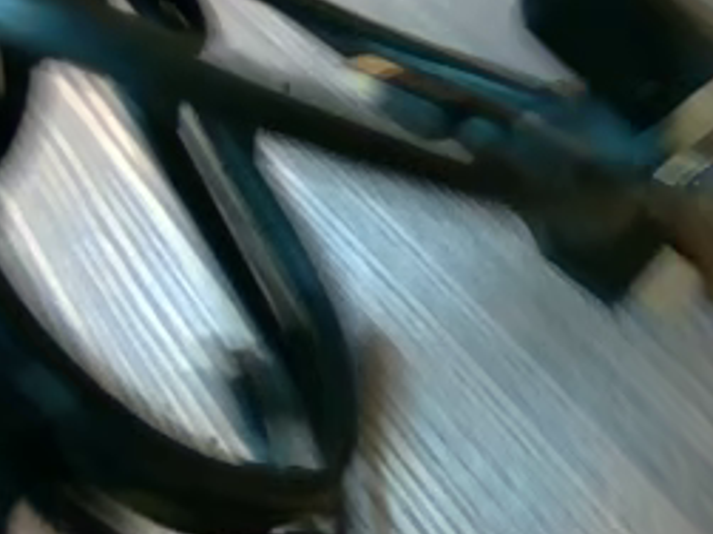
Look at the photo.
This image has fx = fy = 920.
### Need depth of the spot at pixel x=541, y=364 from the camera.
The spot at pixel x=541, y=364 sits about 21.5 centimetres away.

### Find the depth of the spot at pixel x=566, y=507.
Maybe 21.1 centimetres.

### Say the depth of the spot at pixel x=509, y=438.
Maybe 22.1 centimetres.

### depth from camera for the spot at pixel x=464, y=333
Maybe 23.0 centimetres.

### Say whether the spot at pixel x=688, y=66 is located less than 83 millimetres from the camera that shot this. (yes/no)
no

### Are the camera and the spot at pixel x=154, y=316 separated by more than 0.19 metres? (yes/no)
yes

